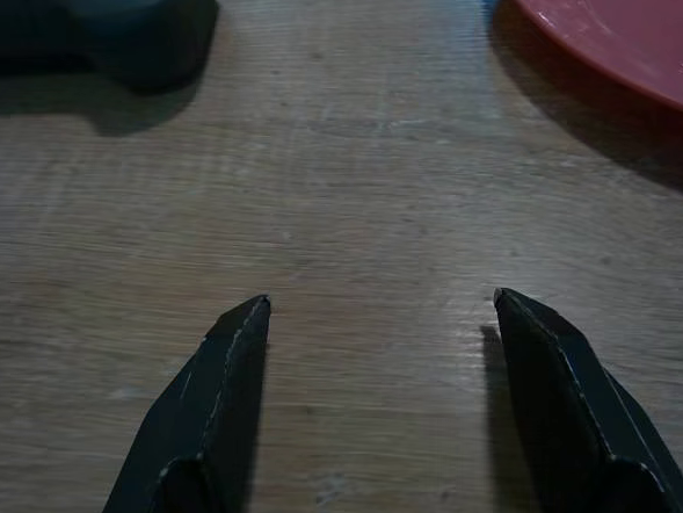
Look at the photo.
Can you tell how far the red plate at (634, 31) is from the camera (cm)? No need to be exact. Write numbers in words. seventeen centimetres
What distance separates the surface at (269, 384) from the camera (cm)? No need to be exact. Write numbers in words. twelve centimetres
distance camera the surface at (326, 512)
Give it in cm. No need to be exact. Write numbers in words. ten centimetres
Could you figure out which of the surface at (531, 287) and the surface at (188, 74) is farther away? the surface at (188, 74)
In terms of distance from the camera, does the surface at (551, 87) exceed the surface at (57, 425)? yes
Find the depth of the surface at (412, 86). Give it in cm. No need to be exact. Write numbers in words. seventeen centimetres
